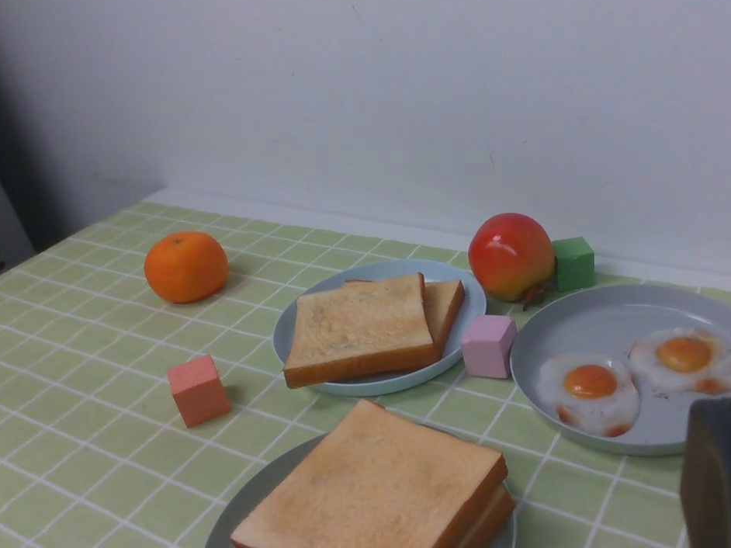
To place the plate at (593, 321) at the toast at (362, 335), which direction across the image would it travel, left or right?
left

To bring the toast to the egg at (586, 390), should the robot move it toward the left or the right side of the image?
right

Is the egg narrow enough to go between the gripper's fingers at their full opening of 6 centimetres? Write 1 for yes and 0 for no.
0

